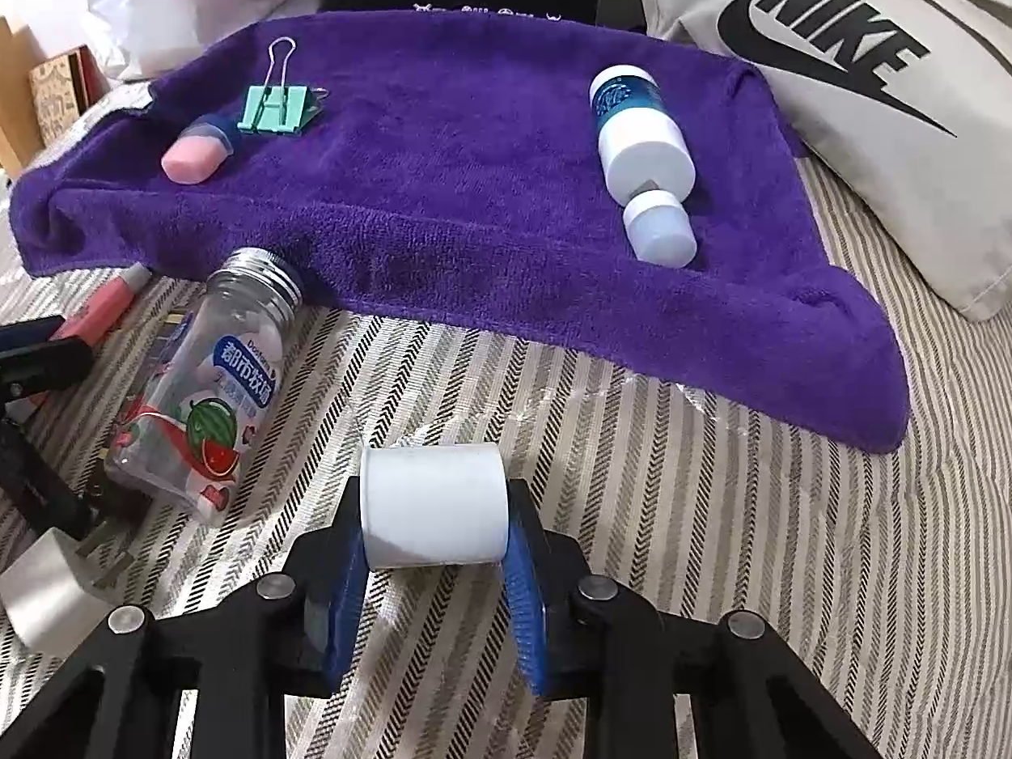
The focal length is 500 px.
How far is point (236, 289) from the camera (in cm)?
13.6
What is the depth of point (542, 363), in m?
0.15
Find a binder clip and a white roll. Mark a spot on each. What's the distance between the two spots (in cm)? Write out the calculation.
Binder clip: at (276, 109), depth ≈ 22.9 cm
White roll: at (429, 503), depth ≈ 10.0 cm
Gap in the image plane ≈ 18.4 cm
Depth gap = 22.9 - 10.0 = 12.9 cm
Distance = sqrt(gap in the image plane^2 + depth gap^2) = sqrt(18.4^2 + 12.9^2) = 22.5 cm
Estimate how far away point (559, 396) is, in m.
0.14
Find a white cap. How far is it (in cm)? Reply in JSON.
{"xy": [658, 226], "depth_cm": 15.0}
